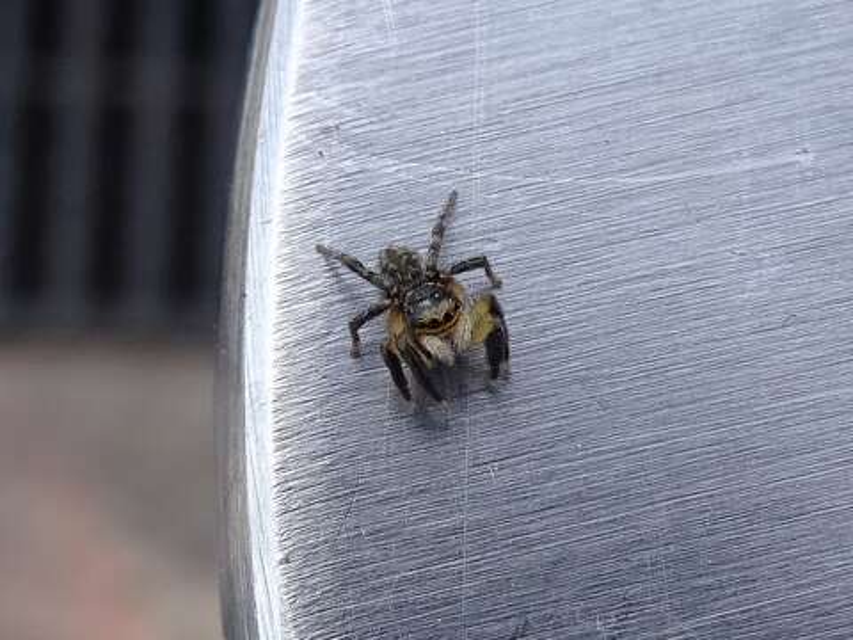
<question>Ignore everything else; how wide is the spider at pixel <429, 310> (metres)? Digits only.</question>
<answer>0.008</answer>
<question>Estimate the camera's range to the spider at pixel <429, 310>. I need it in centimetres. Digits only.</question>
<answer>10.2</answer>
